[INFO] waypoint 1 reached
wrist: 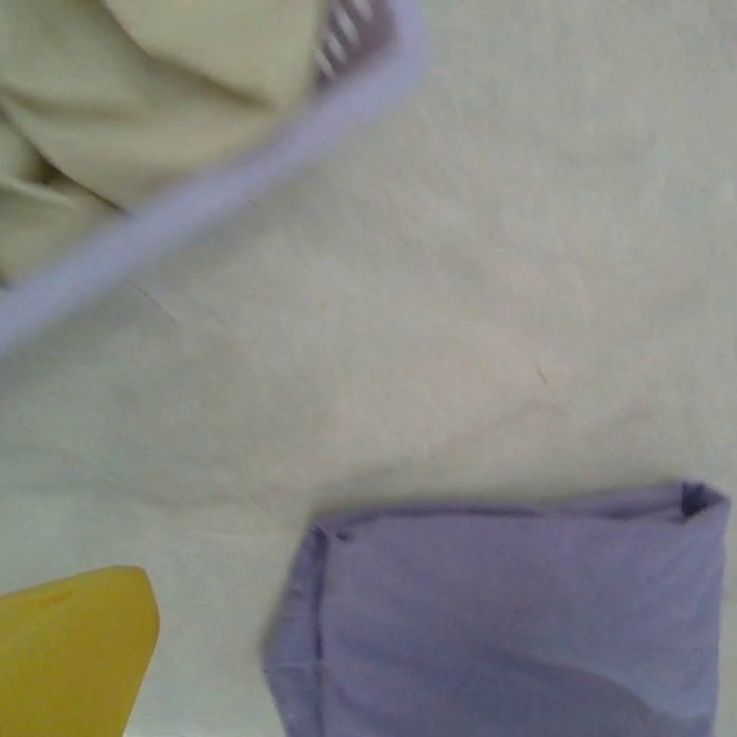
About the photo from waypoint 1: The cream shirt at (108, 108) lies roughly 15.5 cm from the fingertips.
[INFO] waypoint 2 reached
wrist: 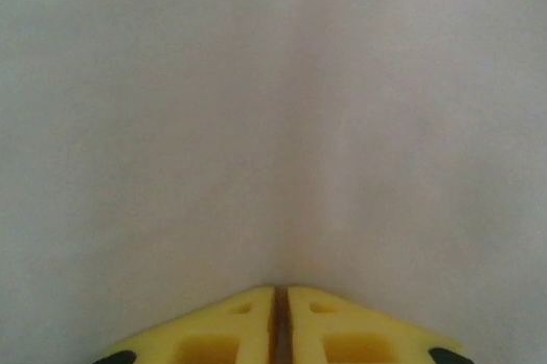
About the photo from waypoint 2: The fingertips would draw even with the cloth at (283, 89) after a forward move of 1.7 cm.
